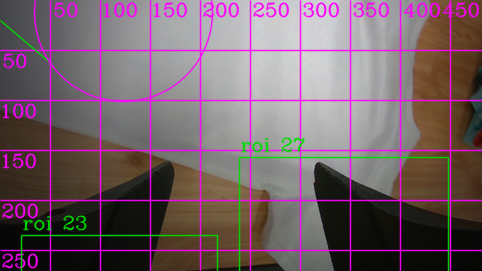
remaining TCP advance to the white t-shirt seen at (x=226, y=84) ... 13.4 cm.
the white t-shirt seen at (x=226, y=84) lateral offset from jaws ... Left by 2.0 cm.
